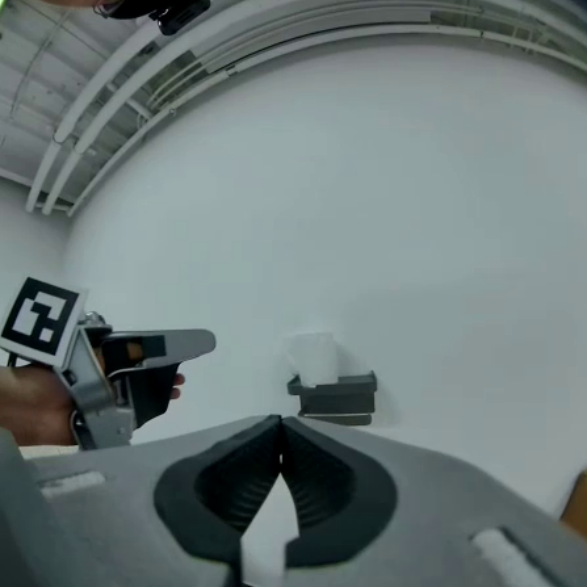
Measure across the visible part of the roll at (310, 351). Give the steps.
True size ≈ 10.7 cm
Edges: (308, 333), (316, 385)
Apparent size = √((316 − 308)² + (385 − 333)²) = 53 px
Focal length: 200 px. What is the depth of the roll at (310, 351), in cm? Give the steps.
Distance from the camera = focal length × true size / apparent size = 200 × 10.7 / 53 = 40.4 cm
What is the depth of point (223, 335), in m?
0.552
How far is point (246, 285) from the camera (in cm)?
53.6
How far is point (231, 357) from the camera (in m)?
0.539
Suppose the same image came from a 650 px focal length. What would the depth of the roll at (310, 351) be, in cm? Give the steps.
Distance from the camera = focal length × true size / apparent size = 650 × 10.7 / 53 = 131.2 cm
